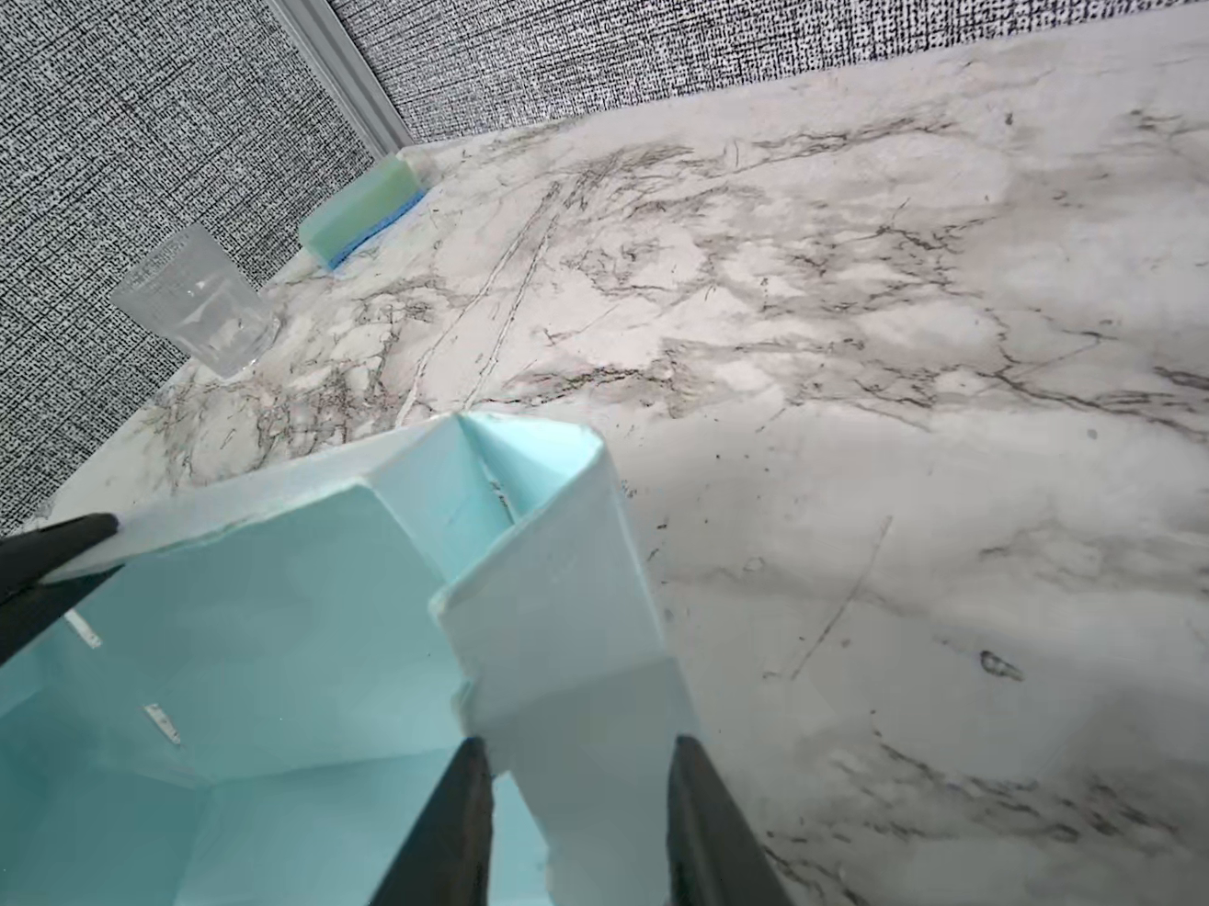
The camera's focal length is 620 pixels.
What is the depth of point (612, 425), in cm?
25.6
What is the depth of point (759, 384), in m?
0.233
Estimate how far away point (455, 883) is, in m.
0.069
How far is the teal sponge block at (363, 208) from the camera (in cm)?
52.1
